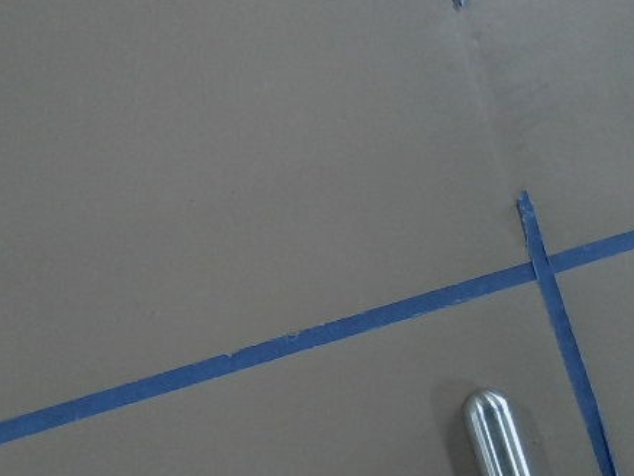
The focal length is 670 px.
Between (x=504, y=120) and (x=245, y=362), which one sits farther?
(x=504, y=120)

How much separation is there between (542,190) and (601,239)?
0.041 metres

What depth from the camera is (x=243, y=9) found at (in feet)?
1.170

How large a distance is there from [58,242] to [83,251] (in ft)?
0.040

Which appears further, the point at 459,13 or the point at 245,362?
the point at 459,13

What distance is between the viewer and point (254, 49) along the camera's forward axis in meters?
0.354

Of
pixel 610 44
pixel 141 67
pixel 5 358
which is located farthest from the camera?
pixel 610 44

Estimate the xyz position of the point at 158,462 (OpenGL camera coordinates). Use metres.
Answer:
(-0.075, -0.106, -0.318)

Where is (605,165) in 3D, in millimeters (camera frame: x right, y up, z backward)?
(156, 39, -358)

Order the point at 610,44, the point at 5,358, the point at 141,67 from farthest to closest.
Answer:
the point at 610,44 → the point at 141,67 → the point at 5,358

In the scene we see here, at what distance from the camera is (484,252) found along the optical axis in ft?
1.134

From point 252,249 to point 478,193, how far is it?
121 millimetres

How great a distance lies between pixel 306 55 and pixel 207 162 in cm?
7.7

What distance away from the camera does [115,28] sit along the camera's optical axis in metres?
0.350

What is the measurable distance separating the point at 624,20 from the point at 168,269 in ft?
0.929

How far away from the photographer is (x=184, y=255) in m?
0.334

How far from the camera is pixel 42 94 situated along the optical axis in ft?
1.120

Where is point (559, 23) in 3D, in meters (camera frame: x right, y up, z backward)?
(0.134, 0.118, -0.370)

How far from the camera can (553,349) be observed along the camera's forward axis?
34.1cm

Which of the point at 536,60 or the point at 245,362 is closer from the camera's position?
the point at 245,362

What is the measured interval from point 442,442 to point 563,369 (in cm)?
7.4

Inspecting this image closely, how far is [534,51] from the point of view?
36.6 cm

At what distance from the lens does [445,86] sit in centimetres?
35.9
